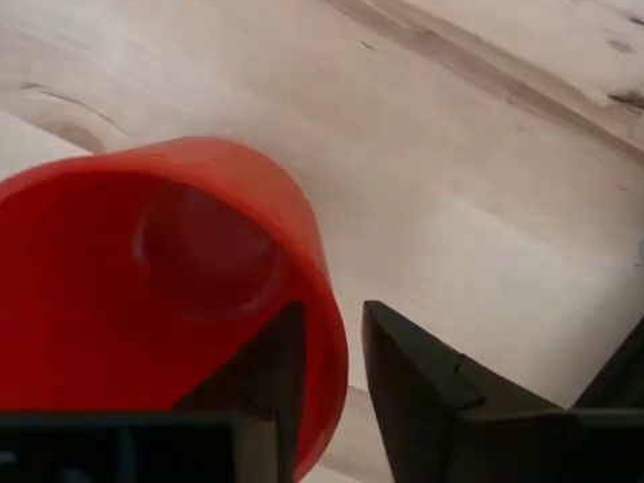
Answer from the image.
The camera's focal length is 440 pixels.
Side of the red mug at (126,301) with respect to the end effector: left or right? left
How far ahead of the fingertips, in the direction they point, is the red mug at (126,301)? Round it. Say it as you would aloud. four centimetres
